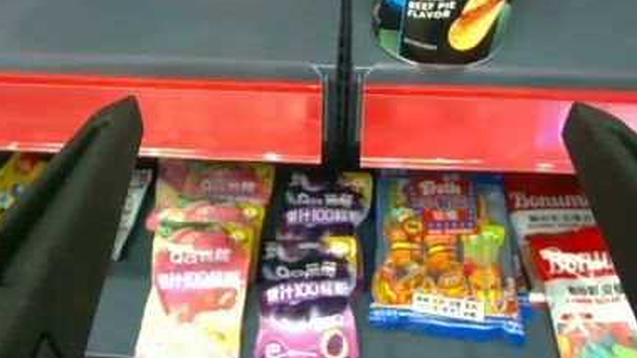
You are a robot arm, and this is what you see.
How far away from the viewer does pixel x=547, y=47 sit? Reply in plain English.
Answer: 262 millimeters, roughly.
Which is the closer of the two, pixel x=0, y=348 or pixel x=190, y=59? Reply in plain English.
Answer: It looks like pixel x=0, y=348 is nearer.
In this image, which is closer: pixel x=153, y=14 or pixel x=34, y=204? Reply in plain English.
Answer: Pixel x=34, y=204 is closer to the camera.
